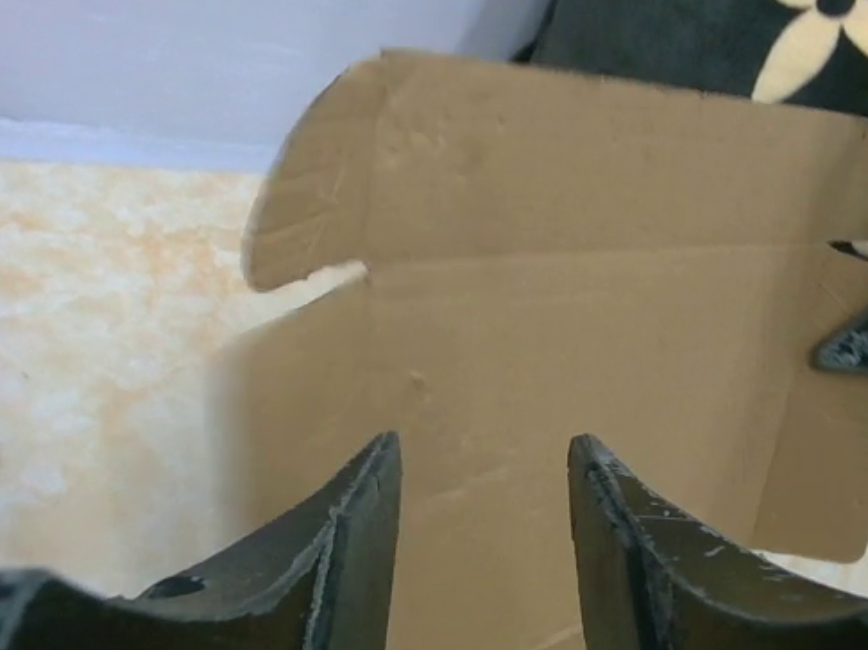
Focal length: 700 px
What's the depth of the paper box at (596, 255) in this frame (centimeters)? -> 24.6
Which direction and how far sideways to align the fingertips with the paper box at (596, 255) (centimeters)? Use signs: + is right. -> 3.6
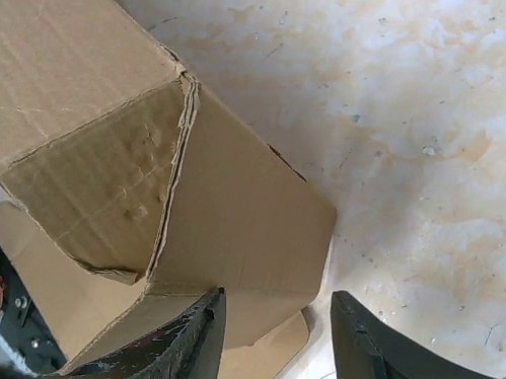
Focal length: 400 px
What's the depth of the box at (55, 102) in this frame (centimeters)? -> 13.4
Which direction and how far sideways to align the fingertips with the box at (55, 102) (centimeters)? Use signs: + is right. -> -7.4
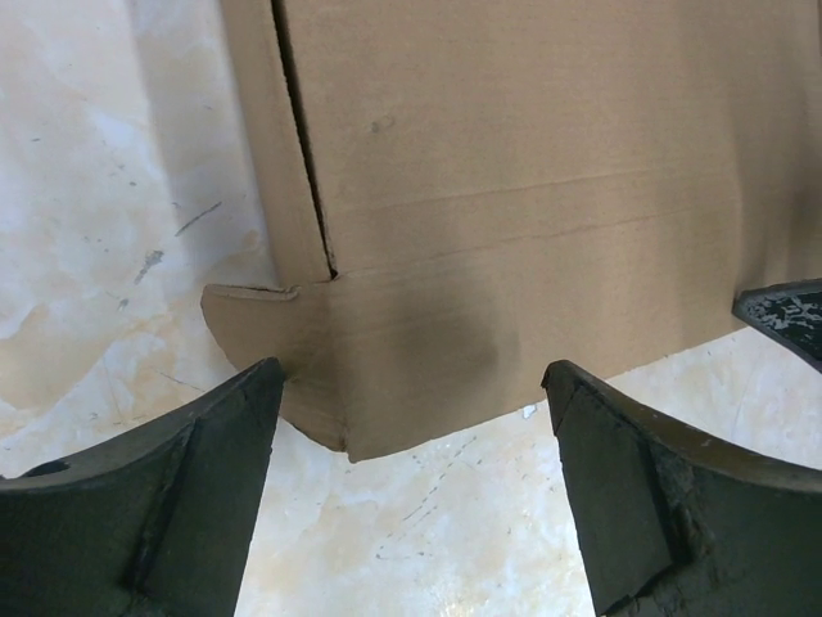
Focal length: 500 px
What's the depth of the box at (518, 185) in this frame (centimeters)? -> 15.9
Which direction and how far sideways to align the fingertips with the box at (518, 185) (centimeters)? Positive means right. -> 3.1
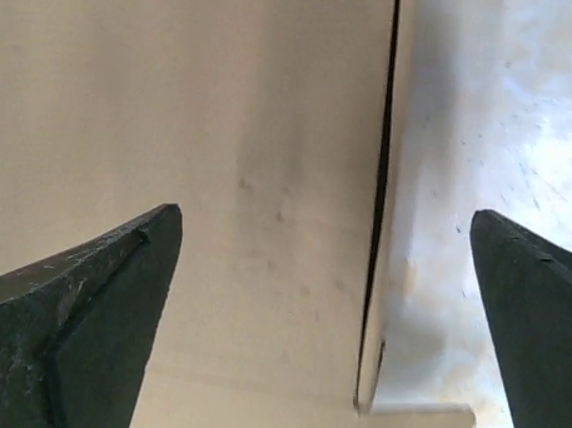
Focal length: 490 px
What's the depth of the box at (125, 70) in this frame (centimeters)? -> 19.0
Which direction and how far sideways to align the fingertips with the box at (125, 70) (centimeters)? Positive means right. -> -7.7
